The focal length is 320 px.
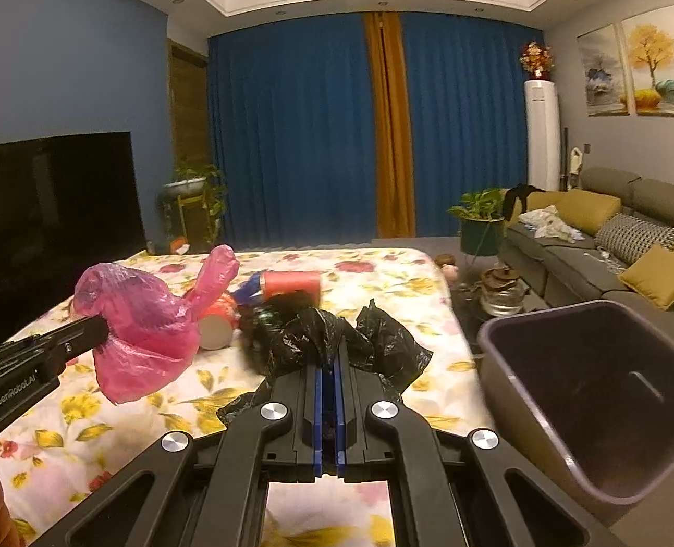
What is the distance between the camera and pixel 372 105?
2.832 meters

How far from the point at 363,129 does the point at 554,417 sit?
304.1 centimetres

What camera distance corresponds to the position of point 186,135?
2597mm

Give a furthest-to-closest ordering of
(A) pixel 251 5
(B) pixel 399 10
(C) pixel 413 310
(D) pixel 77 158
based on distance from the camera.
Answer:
(B) pixel 399 10, (A) pixel 251 5, (D) pixel 77 158, (C) pixel 413 310

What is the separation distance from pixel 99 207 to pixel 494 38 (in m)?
3.764

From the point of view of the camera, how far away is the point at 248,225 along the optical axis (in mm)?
3309

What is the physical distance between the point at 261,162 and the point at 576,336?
10.521 ft

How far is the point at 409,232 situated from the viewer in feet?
10.528

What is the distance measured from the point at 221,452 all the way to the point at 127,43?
2.571 meters

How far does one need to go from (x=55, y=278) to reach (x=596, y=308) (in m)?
1.781

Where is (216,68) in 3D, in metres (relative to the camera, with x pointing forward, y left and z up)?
(2.752, 1.265, 2.182)

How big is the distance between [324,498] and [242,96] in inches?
135.96

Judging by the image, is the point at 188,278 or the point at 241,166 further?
the point at 241,166

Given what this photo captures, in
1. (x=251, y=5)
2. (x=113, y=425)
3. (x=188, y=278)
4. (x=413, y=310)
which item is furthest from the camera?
(x=251, y=5)

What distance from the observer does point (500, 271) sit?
0.892 meters

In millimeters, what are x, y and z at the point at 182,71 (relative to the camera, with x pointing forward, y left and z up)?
(2376, 1458, 1929)

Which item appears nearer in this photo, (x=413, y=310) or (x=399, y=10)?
(x=413, y=310)

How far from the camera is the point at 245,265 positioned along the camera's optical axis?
68.8cm

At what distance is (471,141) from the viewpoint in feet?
9.350

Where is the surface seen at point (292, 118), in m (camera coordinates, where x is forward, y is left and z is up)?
(2.923, 0.435, 1.537)

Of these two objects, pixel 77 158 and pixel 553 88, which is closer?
pixel 77 158

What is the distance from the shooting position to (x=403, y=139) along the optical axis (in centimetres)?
291.3

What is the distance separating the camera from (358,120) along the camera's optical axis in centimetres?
289.5
